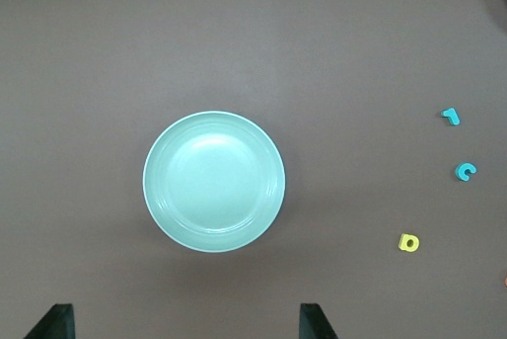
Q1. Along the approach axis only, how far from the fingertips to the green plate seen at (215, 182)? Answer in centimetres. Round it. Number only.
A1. 38

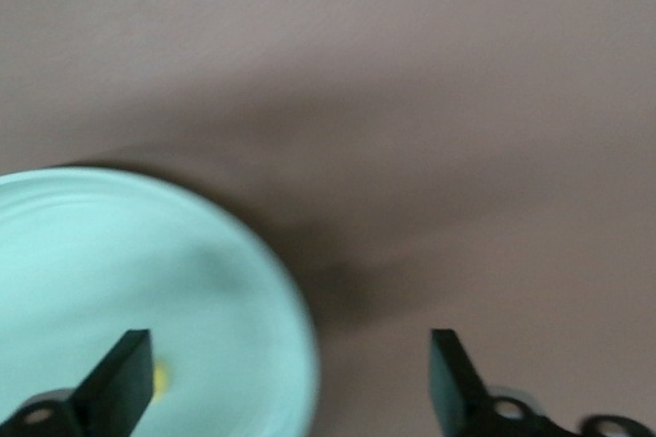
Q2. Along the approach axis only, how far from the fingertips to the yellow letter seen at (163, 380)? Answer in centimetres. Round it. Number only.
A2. 6

